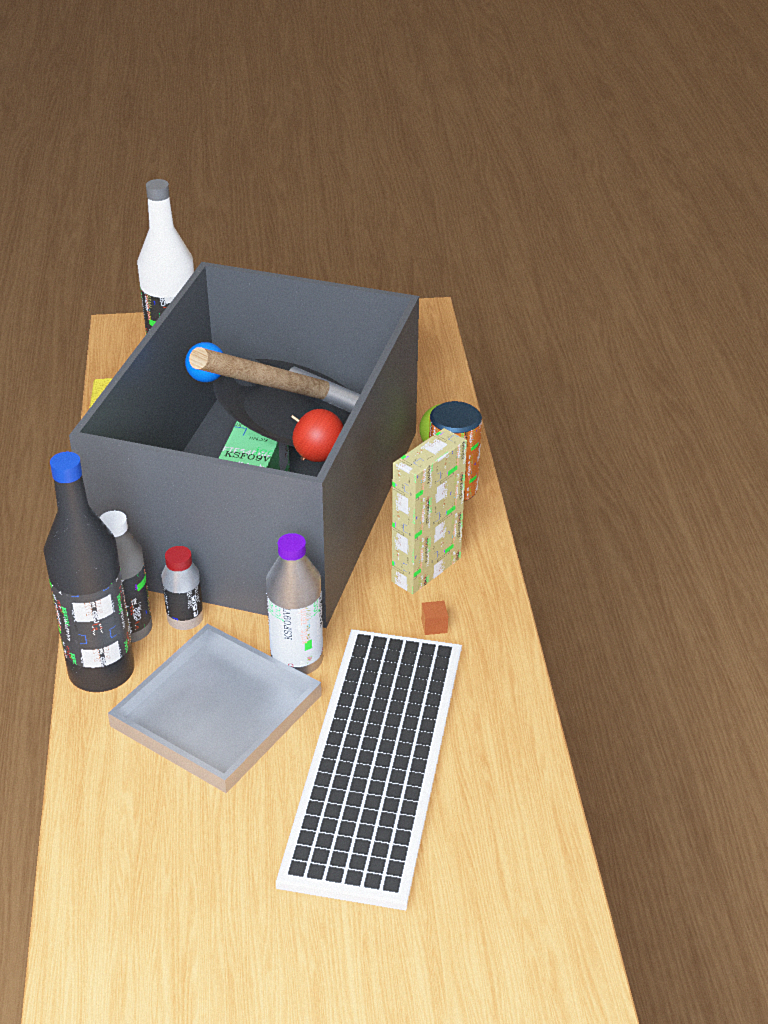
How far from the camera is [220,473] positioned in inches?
62.69

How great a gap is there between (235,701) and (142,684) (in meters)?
0.105

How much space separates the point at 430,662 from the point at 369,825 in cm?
23.8

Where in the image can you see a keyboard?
[372,772]

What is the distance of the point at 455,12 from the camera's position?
5012 mm

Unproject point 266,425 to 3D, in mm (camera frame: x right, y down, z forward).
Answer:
(-148, -109, 1818)

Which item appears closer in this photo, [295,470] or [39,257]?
[295,470]

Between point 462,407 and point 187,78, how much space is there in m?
3.099

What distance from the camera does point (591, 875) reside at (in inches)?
56.49

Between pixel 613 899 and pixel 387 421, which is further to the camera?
pixel 613 899

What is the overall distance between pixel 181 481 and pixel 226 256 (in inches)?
86.97

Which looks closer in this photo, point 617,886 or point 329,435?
point 329,435

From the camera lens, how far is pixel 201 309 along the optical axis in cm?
192.3

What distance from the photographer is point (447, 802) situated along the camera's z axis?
1.504m

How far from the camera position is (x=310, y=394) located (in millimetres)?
1836

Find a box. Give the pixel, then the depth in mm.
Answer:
(428, 510), 1682 mm

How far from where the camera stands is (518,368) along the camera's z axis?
3.343 metres

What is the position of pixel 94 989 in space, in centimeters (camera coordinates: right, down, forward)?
(-26.9, 44.3, 133.6)

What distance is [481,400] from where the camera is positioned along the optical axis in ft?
10.645
